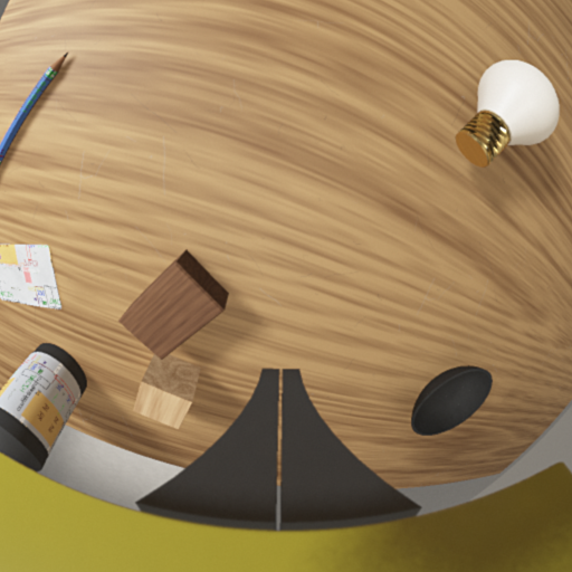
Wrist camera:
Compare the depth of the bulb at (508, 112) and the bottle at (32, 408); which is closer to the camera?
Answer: That's the bulb.
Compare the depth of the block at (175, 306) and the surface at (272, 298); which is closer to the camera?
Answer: That's the block at (175, 306).
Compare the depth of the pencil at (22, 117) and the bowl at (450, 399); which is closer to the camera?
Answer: That's the pencil.
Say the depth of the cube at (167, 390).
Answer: 17.0 cm or so.
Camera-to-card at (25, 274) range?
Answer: Around 16.1 cm.
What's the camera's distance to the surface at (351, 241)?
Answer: Its depth is about 17.2 cm.
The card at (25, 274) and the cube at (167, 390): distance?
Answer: Around 15.5 cm, point to point.
